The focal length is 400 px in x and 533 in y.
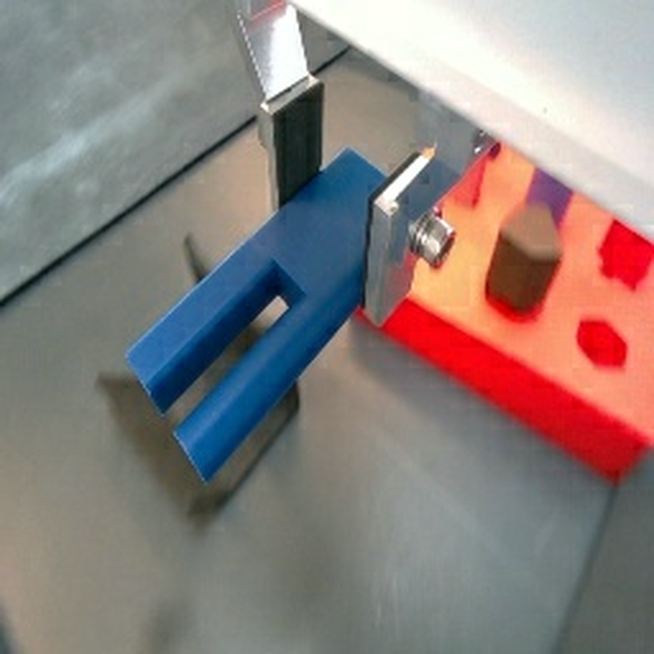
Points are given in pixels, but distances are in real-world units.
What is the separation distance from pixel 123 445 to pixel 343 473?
7.01 inches

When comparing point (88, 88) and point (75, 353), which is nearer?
point (75, 353)

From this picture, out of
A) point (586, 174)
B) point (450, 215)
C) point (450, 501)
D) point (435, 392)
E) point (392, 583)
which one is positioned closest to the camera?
point (586, 174)

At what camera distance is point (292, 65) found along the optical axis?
0.126 meters

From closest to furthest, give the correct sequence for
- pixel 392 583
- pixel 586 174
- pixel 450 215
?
pixel 586 174 → pixel 392 583 → pixel 450 215

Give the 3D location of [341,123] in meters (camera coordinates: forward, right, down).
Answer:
(0.534, 0.029, -0.205)

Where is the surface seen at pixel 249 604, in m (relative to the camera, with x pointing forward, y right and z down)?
(0.261, -0.046, 0.137)

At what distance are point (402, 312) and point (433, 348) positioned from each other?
0.034 m

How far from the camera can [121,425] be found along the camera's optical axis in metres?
0.330

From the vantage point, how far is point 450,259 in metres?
0.333

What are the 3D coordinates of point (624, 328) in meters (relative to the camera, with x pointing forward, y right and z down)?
(0.291, 0.225, 0.001)

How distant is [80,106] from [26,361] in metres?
0.223

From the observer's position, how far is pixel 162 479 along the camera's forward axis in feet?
1.002

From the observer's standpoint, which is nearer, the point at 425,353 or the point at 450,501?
the point at 450,501

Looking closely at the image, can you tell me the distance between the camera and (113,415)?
0.335 m

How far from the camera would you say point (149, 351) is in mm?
119

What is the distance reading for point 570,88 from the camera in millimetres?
59

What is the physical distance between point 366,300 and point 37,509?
1.006ft

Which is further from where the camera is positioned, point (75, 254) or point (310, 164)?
point (75, 254)

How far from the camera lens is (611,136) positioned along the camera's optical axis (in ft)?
0.186

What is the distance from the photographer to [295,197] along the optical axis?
0.481 feet

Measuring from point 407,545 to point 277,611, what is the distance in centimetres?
9.3

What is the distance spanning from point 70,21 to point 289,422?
426 mm
